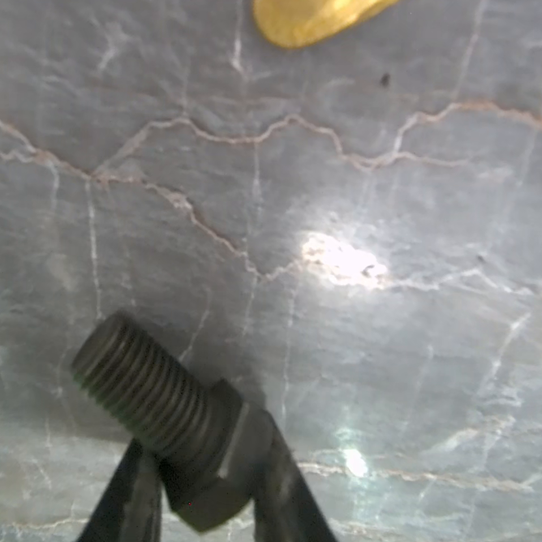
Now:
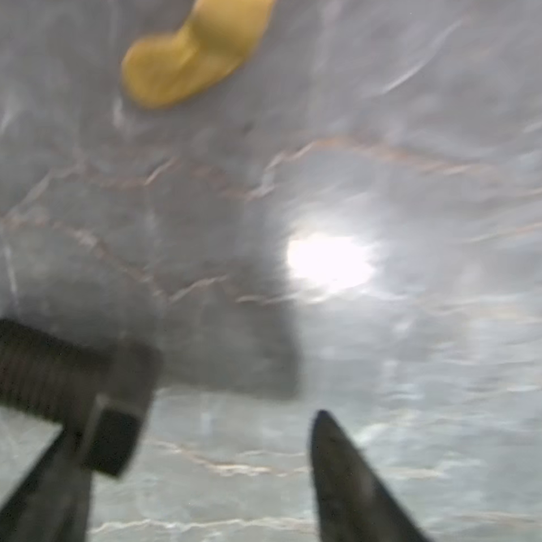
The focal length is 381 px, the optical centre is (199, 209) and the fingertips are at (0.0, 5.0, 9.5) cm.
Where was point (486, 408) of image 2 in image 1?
out of view
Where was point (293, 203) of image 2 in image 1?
[422, 174]
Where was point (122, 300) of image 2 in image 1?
[211, 275]
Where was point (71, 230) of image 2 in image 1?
[166, 192]
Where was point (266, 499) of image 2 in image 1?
[336, 501]
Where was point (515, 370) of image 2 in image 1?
out of view
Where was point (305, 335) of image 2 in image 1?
[407, 326]
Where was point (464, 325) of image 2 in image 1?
out of view
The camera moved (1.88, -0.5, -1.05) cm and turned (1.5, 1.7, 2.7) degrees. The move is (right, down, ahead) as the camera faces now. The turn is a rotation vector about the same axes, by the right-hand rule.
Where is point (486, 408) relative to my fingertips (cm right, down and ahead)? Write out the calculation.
In image 1: out of view, so can't triangulate
Depth ≈ 11.4 cm
Right of the camera ≈ 8.6 cm
Down from the camera ≈ 5.6 cm
From the fingertips = (right, down, depth) − fingertips = (8.6, 5.6, 11.4) − (0.0, 5.0, 9.5) = (8.6, 0.6, 1.9) cm
If I closed now, would that point be between the fingertips? no
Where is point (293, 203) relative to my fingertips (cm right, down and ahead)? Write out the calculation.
In image 1: (422, 174)
Lens distortion: small
Without the rotation = (422, 174) rotated by (-1.5, -1.7, -2.7) degrees = (405, 175)
Disparity in x = 405 − 293 = 112 px
Pixels from centre = 405 − 199 = 206 px
Depth = (focal length × move right − pixels from centre × move ahead) / disparity = (381 × 1.88 − 206 × (-1.05)) / 112 = (716.28 − (-216.3)) / 112 = 932.58 / 112 = 8.3 cm
Right of the camera = (x − centre x) × depth / focal length = (293 − 199) × 8.3 / 381 = 2.0 cm
Down from the camera = (y − centre y) × depth / focal length = (203 − 209) × 8.3 / 381 = -0.1 cm
From the fingertips = (right, down, depth) − fingertips = (2.0, -0.1, 8.3) − (0.0, 5.0, 9.5) = (2.0, -5.1, -1.2) cm
If I closed now, would that point be between the fingertips? no
